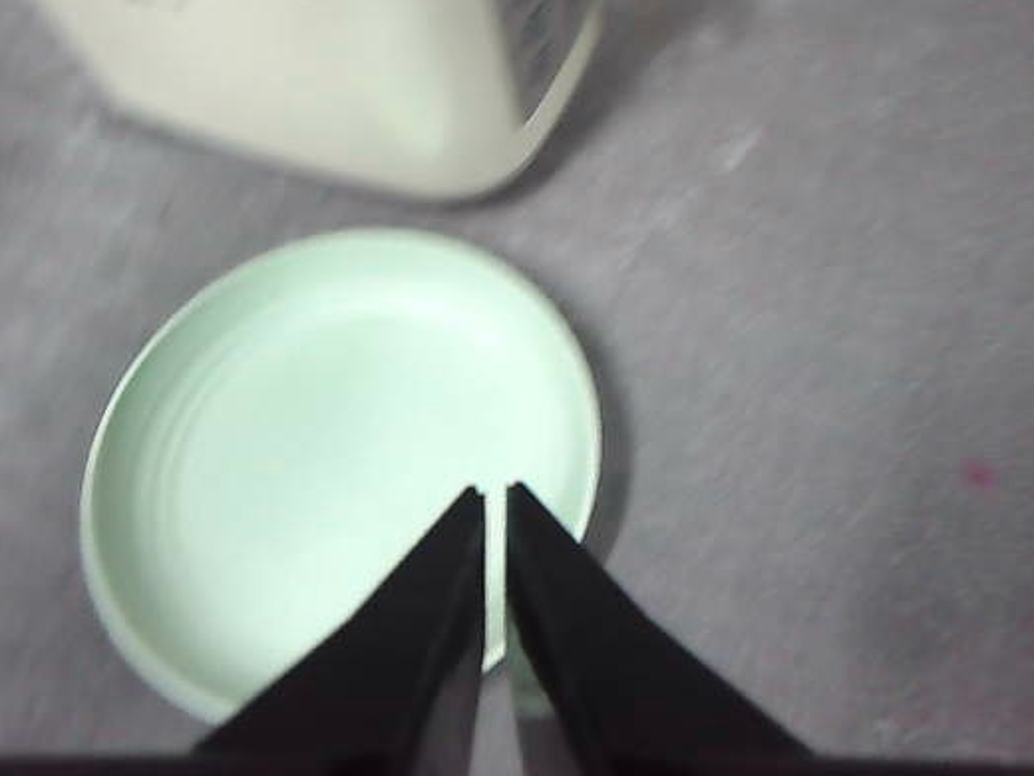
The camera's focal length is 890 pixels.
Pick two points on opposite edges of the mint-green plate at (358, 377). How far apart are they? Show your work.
Physical size ≈ 19.7 cm
Opposite edges: (82, 515), (597, 413)
Size in the image = √((597 − 82)² + (515 − 413)²) = 525 px
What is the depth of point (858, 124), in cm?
41.1
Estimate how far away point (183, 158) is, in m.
0.47
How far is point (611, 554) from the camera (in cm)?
33.0
